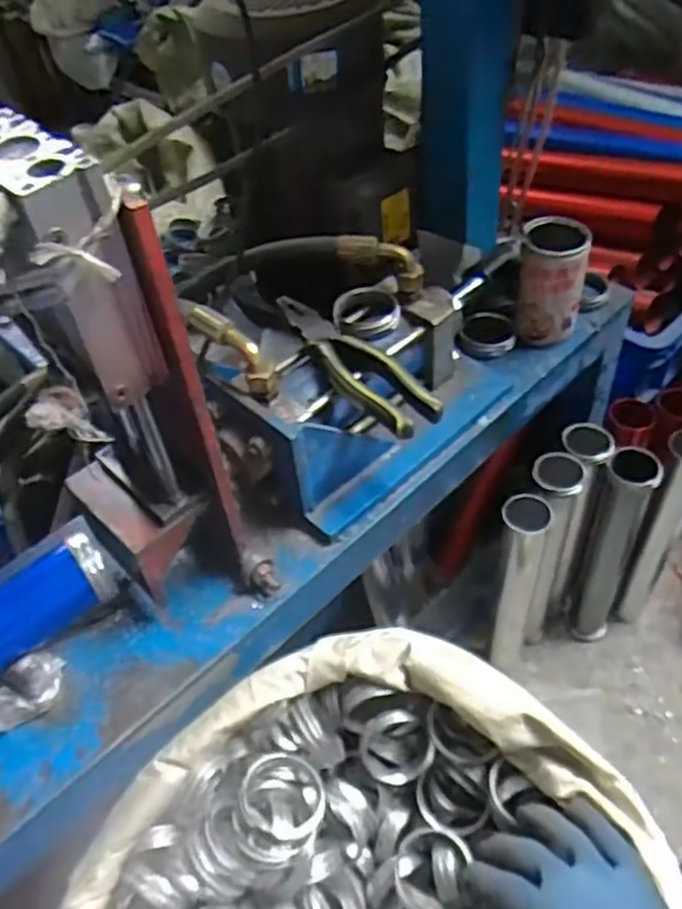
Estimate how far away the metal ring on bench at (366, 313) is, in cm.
65.5
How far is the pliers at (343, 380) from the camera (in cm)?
61.3
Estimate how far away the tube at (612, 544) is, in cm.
96.3
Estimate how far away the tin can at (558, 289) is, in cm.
73.4
